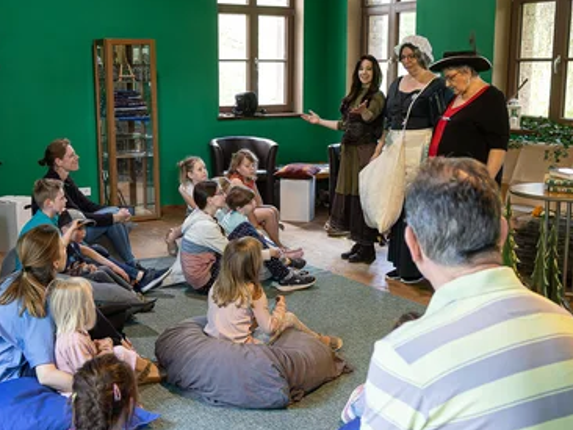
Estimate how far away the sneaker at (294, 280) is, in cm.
484.0
